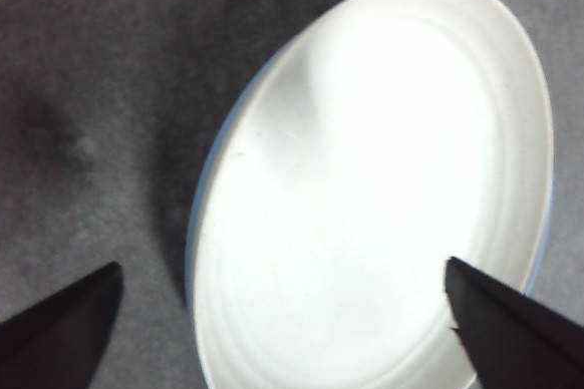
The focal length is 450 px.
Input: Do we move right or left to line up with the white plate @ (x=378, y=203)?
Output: That's right.
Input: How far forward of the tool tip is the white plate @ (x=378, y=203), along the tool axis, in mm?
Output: 87 mm more.
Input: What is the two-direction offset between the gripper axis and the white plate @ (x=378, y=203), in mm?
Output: It's 42 mm to the right and 21 mm down.
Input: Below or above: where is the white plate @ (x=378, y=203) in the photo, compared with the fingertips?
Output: In the photo, the white plate @ (x=378, y=203) is above the fingertips.
